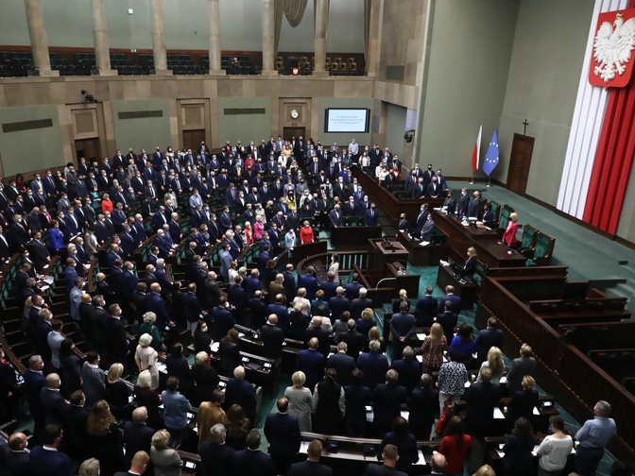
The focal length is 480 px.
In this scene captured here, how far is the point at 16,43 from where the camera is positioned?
19950 millimetres

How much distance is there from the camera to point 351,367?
6134 millimetres

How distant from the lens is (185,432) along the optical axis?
5.48 metres

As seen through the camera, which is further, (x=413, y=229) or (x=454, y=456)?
(x=413, y=229)

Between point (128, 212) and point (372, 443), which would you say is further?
point (128, 212)

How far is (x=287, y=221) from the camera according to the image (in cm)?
1360

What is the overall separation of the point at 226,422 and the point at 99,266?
6.84 m

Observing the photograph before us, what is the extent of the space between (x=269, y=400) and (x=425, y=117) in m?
15.3

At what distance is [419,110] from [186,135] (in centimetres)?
1111

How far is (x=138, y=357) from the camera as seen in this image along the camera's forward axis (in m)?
6.34

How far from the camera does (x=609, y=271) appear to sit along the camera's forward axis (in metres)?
11.3

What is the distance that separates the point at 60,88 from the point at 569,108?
59.0ft

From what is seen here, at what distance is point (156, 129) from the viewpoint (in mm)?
21946

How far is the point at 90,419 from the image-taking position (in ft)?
15.3

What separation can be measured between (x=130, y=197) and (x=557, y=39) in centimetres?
1446

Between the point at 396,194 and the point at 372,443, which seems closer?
the point at 372,443

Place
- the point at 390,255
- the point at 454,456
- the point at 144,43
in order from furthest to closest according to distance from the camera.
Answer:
the point at 144,43 > the point at 390,255 > the point at 454,456

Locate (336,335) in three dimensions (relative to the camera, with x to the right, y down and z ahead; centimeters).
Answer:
(28, 143, 700)

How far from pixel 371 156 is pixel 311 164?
9.21ft

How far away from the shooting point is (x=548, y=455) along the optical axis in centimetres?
499

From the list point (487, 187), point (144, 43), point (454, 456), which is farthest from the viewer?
point (144, 43)

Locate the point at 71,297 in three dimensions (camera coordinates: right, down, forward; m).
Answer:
(-4.18, 1.00, 8.00)

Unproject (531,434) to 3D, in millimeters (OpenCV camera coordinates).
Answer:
(2175, 2006, 4960)
